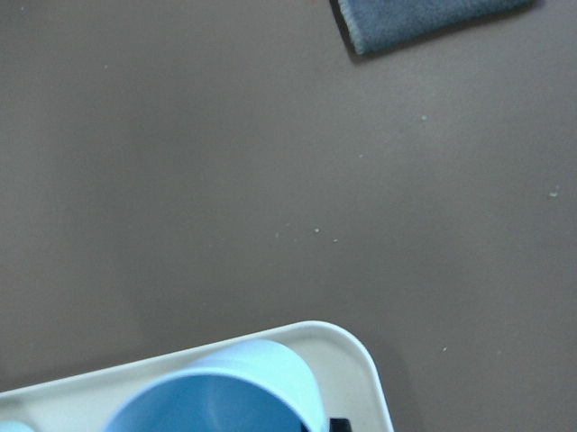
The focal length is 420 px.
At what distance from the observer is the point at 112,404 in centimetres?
25.8

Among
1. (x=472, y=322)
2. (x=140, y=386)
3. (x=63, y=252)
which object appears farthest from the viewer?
(x=63, y=252)

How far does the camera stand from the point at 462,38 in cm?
26.0

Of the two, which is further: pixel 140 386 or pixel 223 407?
pixel 140 386

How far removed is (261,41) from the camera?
28.8 cm

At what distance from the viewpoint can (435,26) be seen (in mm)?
257

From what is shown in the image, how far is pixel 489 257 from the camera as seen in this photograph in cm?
23.3

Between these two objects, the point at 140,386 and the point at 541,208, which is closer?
the point at 541,208

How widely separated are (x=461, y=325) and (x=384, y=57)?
17.0cm

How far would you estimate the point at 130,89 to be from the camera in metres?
0.302

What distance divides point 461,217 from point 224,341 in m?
0.157

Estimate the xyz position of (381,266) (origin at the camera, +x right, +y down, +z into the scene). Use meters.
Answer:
(0.054, 0.031, 0.244)

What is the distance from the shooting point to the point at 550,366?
0.217 metres

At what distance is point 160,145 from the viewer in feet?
0.947

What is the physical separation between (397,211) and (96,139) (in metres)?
0.216

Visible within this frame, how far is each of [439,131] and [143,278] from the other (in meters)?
0.208

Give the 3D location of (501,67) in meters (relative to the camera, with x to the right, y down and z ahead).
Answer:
(0.128, -0.089, 0.251)

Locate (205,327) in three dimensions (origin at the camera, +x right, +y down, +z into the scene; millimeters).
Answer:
(-52, 70, 258)

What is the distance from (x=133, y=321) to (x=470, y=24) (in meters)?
0.284

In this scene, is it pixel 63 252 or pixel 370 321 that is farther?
pixel 63 252

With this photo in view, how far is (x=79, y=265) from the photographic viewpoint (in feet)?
0.931

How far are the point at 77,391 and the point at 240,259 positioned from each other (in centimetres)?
13.4

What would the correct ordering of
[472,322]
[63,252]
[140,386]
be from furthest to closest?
1. [63,252]
2. [140,386]
3. [472,322]
